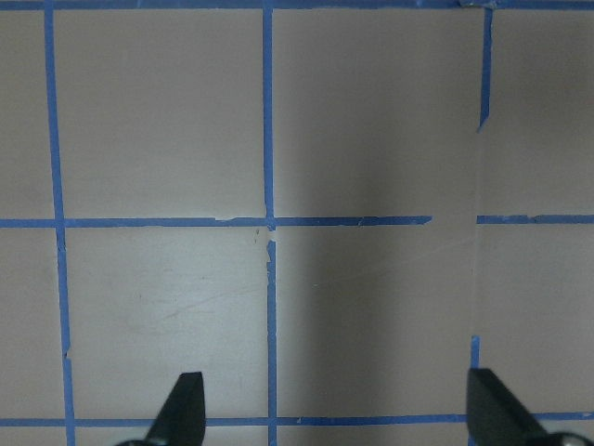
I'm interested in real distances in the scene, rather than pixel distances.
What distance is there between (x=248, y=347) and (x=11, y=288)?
279 millimetres

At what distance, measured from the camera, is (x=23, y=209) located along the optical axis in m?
0.483

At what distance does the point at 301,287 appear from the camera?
0.496m

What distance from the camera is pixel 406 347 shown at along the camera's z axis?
505mm

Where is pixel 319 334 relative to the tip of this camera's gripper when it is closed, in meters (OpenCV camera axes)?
(0.011, 0.070, 0.341)

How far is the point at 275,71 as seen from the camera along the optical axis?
0.472 m

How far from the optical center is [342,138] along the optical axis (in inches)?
18.91

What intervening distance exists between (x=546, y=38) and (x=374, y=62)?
7.54 inches

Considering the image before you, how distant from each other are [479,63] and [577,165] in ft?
0.531

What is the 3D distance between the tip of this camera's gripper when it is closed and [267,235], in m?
0.336

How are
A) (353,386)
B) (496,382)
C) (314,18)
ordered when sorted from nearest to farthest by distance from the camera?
(496,382) → (314,18) → (353,386)

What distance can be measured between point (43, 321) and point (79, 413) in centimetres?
11.6

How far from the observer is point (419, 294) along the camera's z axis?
19.63 inches

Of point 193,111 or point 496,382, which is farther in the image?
point 193,111

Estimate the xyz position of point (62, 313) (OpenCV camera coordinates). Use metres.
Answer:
(-0.273, 0.102, 0.495)

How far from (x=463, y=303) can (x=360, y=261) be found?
0.428ft

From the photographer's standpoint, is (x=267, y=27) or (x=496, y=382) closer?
(x=496, y=382)

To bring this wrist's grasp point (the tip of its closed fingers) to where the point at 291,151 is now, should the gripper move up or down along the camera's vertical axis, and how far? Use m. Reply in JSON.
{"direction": "up", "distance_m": 0.139}

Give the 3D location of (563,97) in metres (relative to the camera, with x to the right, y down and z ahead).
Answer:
(0.295, -0.142, 0.479)

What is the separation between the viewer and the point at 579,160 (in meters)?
0.486

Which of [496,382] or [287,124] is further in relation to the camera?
[287,124]

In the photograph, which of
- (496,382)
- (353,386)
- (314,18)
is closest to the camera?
(496,382)

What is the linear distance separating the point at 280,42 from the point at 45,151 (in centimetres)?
28.7

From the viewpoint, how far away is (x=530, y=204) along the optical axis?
490 mm

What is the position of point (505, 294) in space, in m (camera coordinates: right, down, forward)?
(0.239, 0.081, 0.500)

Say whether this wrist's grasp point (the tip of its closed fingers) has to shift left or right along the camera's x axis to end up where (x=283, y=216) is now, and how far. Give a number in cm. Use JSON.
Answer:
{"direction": "left", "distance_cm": 3.0}

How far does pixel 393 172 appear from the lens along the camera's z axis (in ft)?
1.590
